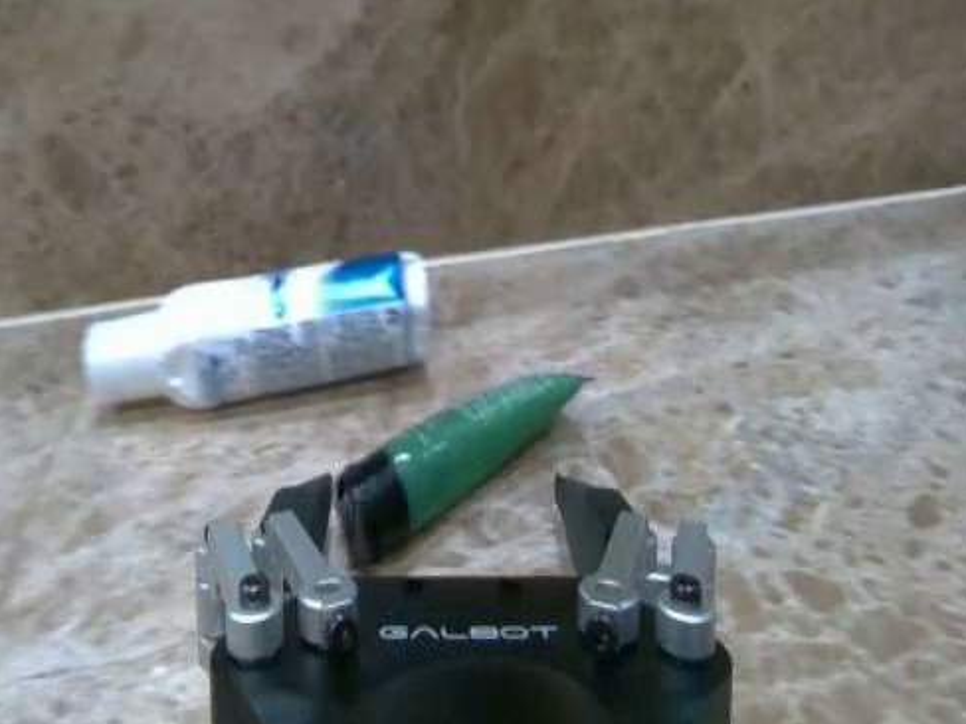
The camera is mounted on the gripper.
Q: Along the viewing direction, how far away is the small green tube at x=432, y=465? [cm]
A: 22.2 cm
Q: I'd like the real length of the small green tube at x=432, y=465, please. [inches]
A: 3.7 in
